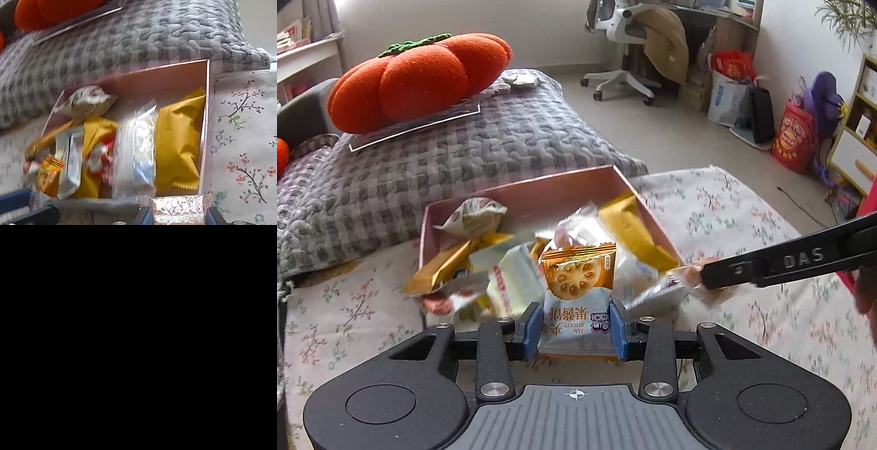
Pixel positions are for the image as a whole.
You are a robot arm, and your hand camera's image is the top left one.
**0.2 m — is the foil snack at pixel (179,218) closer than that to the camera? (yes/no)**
yes

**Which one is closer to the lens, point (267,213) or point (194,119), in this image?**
point (267,213)

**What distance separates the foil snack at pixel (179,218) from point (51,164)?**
0.192 m

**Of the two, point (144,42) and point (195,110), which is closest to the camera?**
point (195,110)

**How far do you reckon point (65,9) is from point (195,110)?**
0.345 m

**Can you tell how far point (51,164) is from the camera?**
0.273 m

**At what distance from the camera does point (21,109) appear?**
0.485 m

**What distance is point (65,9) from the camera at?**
0.448 m

